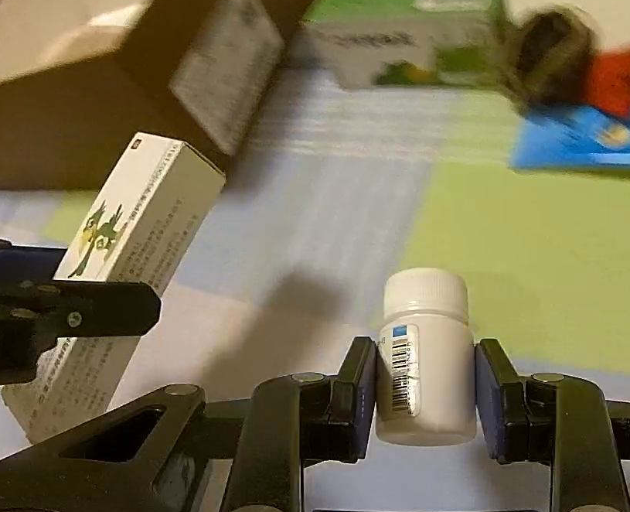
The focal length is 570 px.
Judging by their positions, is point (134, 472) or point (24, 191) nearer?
point (134, 472)

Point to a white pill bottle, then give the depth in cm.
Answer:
(427, 360), 12.6 cm

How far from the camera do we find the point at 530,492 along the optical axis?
0.187 m

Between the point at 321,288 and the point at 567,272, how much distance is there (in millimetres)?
113

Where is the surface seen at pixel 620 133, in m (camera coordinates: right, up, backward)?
(0.142, 0.057, -0.240)

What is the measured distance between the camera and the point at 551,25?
0.802ft

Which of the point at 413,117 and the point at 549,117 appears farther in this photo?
the point at 413,117

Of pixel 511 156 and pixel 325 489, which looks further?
pixel 511 156

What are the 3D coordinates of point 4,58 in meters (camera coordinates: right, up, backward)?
(-0.328, 0.190, -0.509)

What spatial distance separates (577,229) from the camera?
23.4 centimetres

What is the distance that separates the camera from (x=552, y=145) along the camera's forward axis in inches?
10.16

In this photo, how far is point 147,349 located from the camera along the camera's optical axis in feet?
0.990

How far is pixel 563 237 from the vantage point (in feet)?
0.771

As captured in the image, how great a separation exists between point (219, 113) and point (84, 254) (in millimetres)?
156

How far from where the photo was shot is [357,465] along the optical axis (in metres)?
0.221

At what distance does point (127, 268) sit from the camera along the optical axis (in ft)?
0.637

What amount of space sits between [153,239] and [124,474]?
0.452ft

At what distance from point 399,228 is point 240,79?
5.77 inches
